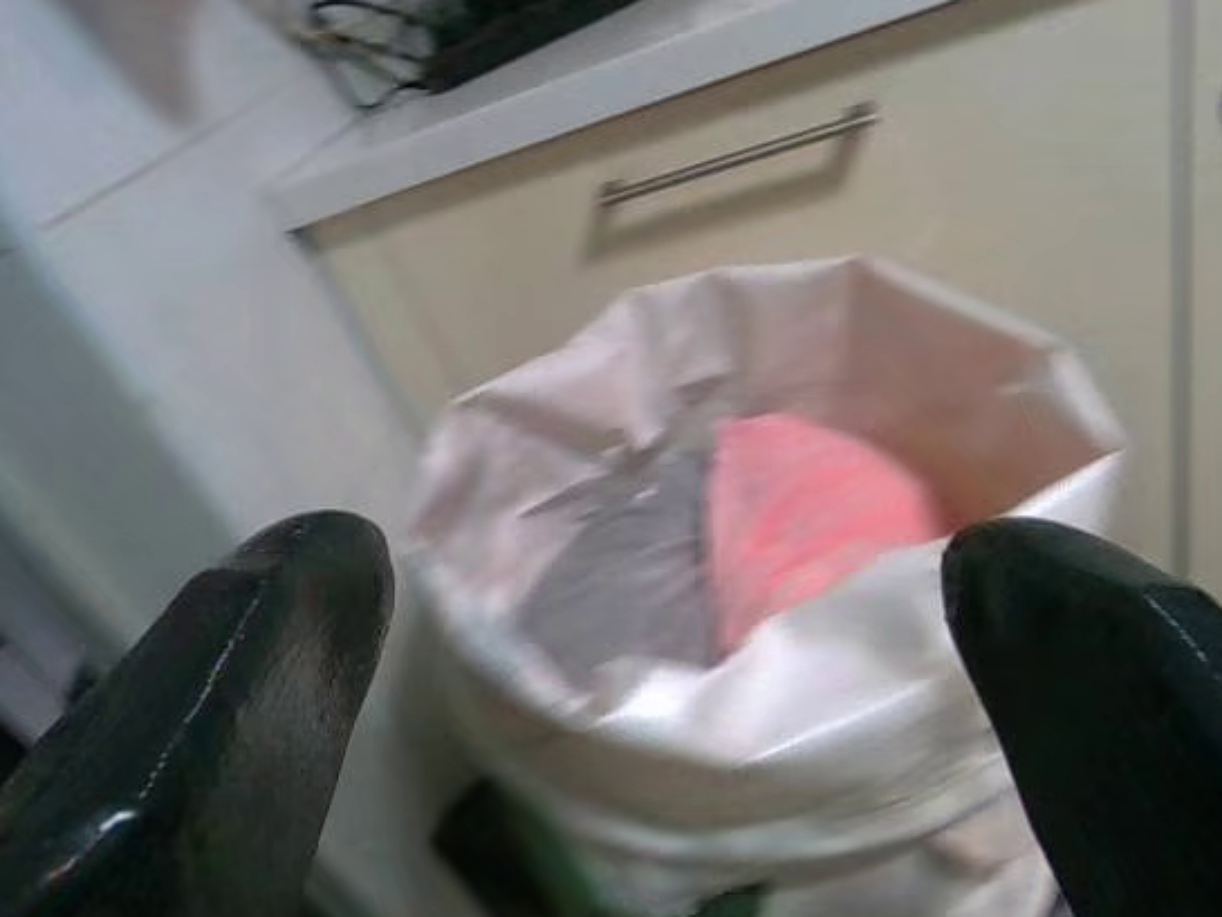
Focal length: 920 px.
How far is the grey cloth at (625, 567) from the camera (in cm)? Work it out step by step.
True size ≈ 10.5 cm
Endpoints: (548, 570), (705, 564)
Size in pixels = √((705 − 548)² + (570 − 564)²) = 157 px
Depth = focal length × true size / size in pixels = 920 × 10.5 / 157 = 61.5 cm
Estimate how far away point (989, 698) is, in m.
0.096
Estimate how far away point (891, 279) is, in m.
0.540
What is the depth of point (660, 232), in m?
0.658
